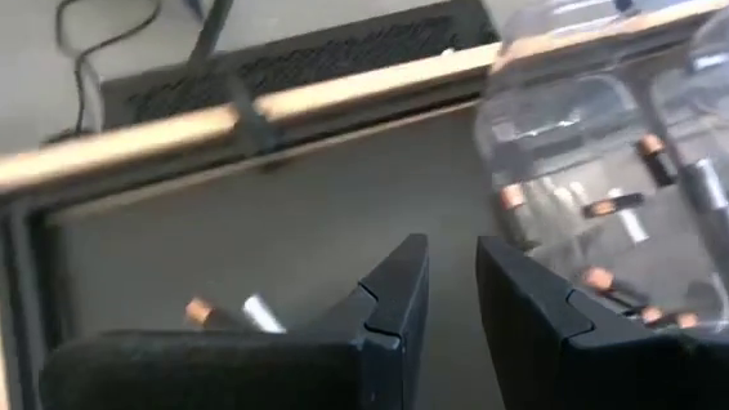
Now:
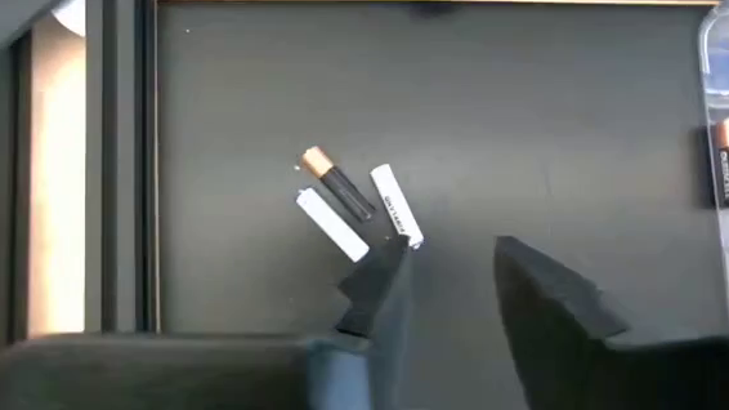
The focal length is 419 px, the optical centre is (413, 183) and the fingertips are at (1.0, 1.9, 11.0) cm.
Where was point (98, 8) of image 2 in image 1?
[1, 243]
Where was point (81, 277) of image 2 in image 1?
out of view
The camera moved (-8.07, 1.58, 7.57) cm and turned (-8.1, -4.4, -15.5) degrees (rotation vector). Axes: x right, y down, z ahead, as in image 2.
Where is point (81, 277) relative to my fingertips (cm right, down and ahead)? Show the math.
Match in image 1: out of view, so can't triangulate
Depth by eye: about 17.9 cm
Right of the camera: about -14.4 cm
Down from the camera: about 4.1 cm
From the fingertips = (right, down, depth) - fingertips = (-14.4, 4.1, 17.9) - (1.0, 1.9, 11.0) = (-15.4, 2.2, 6.9) cm
Between the fingers? no
